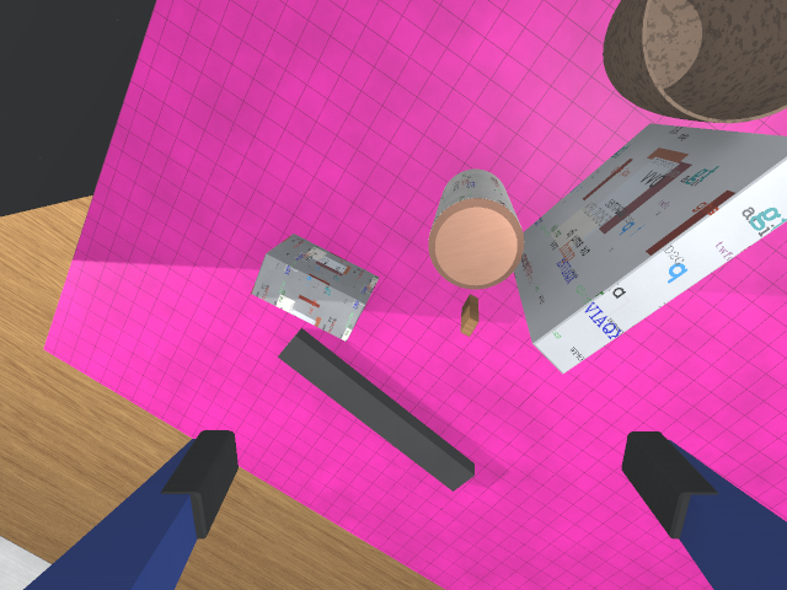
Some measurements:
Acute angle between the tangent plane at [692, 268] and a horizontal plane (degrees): 0
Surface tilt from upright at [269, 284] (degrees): 90
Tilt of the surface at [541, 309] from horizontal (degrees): 90
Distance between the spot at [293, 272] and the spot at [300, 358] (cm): 11.7
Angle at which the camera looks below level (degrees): 66
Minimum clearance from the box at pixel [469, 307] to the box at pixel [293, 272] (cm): 7.9
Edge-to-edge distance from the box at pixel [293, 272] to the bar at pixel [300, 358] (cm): 4.7
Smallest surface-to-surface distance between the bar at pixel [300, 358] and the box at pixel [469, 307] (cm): 12.2
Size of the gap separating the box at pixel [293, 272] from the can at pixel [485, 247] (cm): 8.0
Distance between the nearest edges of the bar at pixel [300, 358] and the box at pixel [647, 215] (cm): 18.8
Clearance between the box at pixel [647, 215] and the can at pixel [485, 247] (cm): 2.0
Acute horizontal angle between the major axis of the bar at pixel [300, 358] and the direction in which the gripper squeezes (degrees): 39
